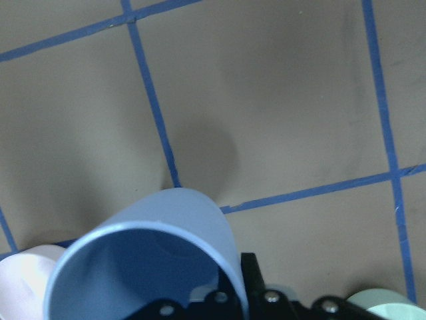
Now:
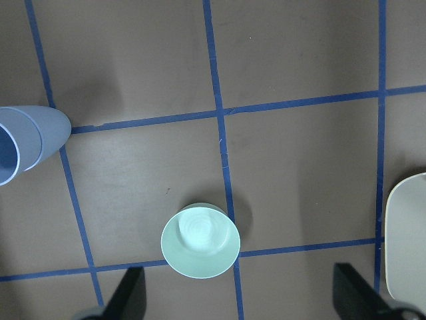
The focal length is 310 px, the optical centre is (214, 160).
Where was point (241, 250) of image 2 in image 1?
out of view
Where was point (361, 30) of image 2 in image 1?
out of view
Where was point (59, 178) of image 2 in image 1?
hidden
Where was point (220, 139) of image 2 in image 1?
[396, 207]
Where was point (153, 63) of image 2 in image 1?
[304, 123]
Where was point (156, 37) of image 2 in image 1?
[307, 91]
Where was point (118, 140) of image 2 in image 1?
[261, 221]
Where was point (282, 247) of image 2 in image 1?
out of view
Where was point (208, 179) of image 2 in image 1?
[380, 258]
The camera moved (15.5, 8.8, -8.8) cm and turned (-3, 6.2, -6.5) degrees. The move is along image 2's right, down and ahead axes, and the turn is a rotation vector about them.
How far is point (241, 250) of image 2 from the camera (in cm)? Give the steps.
In image 1: out of view, so can't triangulate
Estimated depth: about 51.9 cm
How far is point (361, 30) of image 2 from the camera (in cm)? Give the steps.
In image 1: out of view, so can't triangulate
Estimated depth: about 42.6 cm
